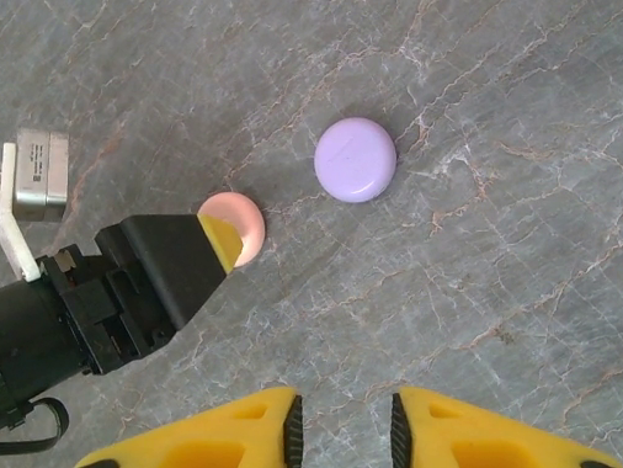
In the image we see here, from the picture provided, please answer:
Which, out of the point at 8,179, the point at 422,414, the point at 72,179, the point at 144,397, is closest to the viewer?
the point at 422,414

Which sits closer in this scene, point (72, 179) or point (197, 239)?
point (197, 239)

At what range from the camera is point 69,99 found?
0.41m

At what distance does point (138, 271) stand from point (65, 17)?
0.975 feet

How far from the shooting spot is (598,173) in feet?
0.76

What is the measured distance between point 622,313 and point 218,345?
251 millimetres

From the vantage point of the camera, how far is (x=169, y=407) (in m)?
0.36

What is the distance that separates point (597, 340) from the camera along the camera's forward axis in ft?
0.76

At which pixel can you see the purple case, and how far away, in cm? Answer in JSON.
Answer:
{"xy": [355, 159], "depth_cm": 27.2}

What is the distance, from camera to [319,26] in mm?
306

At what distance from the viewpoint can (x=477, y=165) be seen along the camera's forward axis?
0.854 ft

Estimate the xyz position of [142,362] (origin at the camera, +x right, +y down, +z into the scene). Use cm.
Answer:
(-12.9, 9.8, 37.7)

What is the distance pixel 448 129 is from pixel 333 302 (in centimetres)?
12.5

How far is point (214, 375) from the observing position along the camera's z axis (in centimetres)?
34.5

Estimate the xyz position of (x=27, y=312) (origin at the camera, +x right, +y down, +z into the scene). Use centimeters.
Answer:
(-12.3, 3.4, 21.8)

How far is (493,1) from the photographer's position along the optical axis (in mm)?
256

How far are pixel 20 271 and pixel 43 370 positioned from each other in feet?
0.17

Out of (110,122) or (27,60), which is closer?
(110,122)
